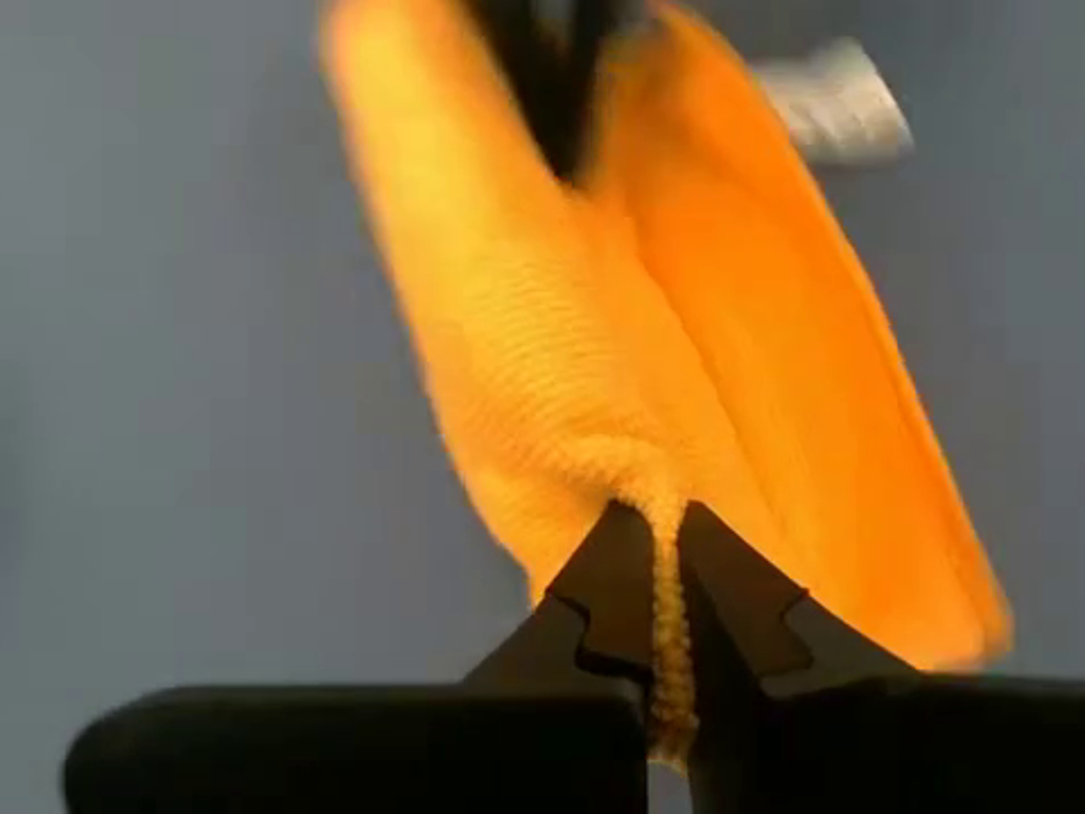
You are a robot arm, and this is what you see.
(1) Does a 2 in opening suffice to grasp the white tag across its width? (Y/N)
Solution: Y
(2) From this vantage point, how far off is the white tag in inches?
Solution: 6.9 in
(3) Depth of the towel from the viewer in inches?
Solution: 5.5 in
